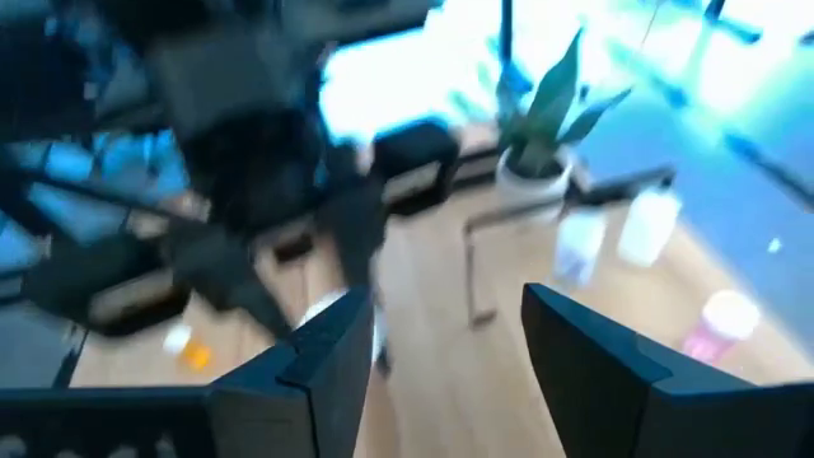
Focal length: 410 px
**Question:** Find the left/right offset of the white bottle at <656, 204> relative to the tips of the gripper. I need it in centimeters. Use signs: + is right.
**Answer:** 18.0

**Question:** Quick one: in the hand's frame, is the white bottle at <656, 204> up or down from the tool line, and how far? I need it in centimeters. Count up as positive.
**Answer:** -3.9

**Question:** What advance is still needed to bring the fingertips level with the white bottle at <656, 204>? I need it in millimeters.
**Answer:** 215

